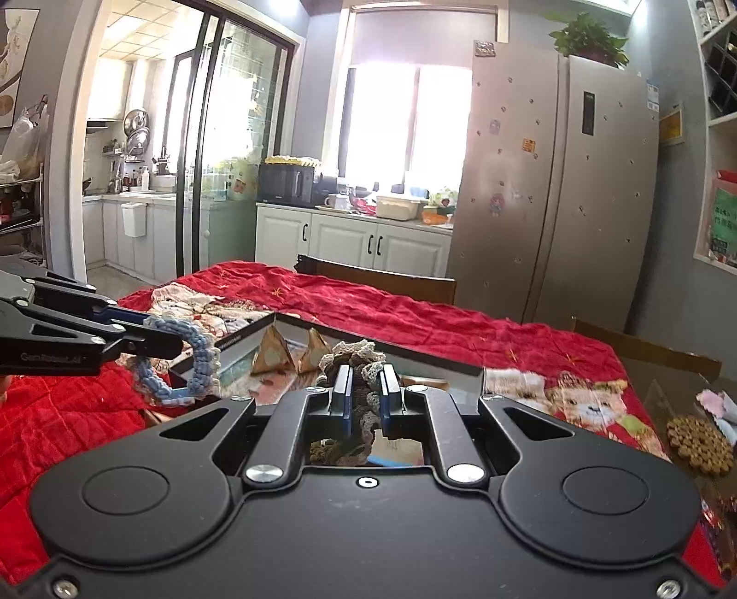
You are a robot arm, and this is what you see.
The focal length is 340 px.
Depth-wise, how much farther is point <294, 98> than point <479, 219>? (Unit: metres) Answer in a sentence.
In this image, point <294, 98> is behind point <479, 219> by roughly 0.92 metres.
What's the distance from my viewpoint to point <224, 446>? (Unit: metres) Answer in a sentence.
As far as I can tell, point <224, 446> is 0.06 metres from the camera.
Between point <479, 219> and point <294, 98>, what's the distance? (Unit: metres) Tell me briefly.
The straight-line distance between point <479, 219> and point <294, 98> is 1.82 metres.
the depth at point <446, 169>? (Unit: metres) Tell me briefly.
From the lens, point <446, 169> is about 2.17 metres away.
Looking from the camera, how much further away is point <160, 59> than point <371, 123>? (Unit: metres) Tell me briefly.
Depth-wise, point <160, 59> exceeds point <371, 123> by 0.52 metres.
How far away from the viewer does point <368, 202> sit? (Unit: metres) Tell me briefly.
The distance between the lens and point <368, 202> is 2.21 metres.
